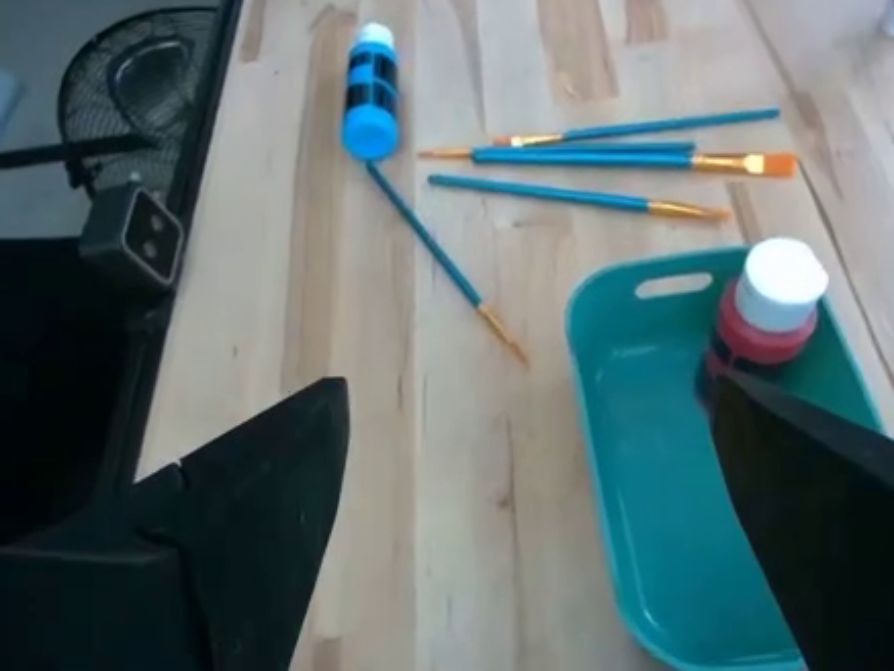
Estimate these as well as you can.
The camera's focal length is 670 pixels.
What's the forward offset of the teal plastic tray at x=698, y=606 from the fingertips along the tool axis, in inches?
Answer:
4.2in
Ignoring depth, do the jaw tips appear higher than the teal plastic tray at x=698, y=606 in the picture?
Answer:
yes
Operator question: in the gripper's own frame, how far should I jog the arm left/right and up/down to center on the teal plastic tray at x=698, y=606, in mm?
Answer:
right by 74mm / down by 150mm
